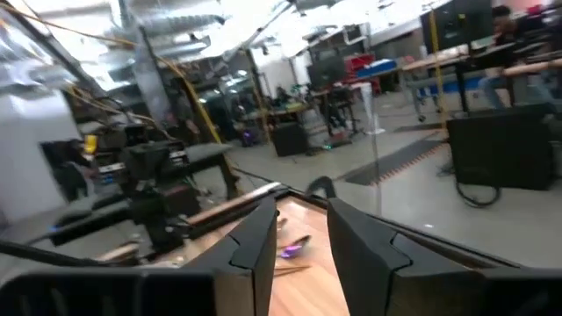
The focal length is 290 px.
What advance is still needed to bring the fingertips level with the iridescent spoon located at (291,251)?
0.341 m
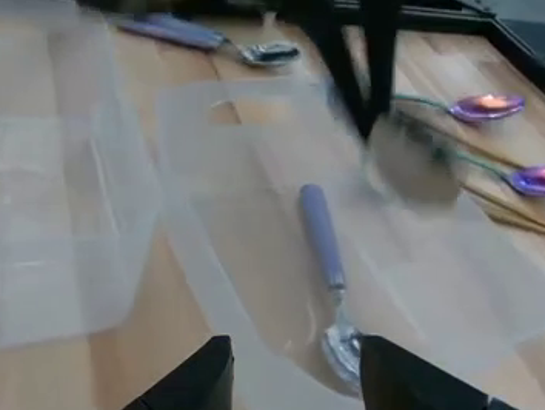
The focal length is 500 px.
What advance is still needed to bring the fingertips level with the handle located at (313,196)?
0.258 m
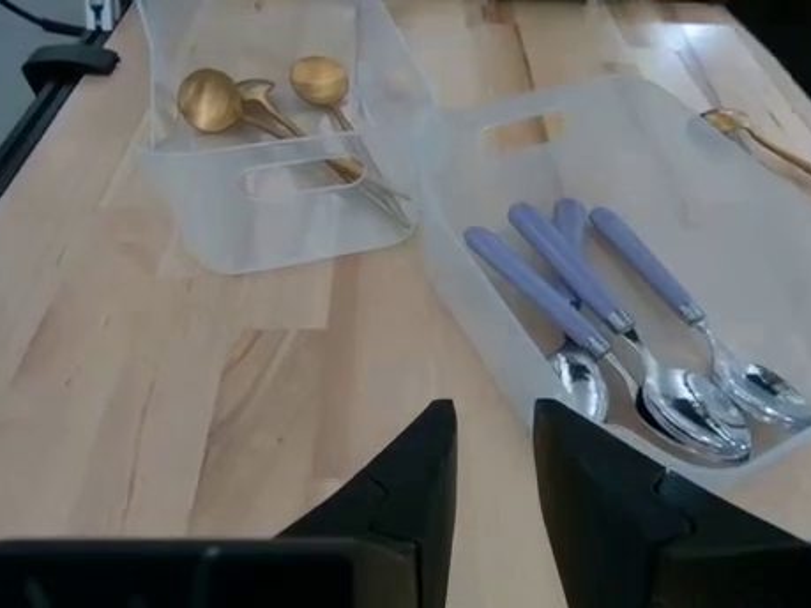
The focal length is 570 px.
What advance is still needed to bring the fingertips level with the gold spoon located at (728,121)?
0.376 m
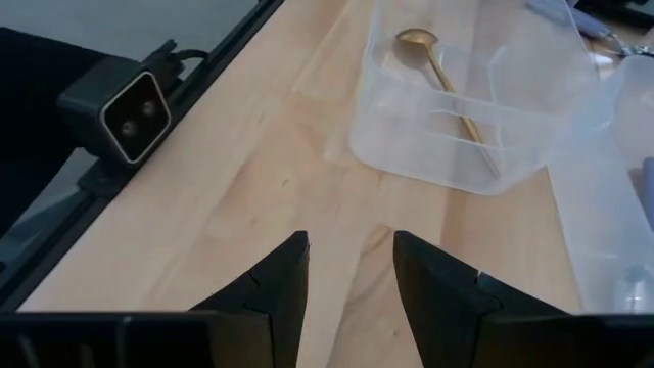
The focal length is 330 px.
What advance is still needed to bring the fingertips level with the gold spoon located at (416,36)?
0.253 m
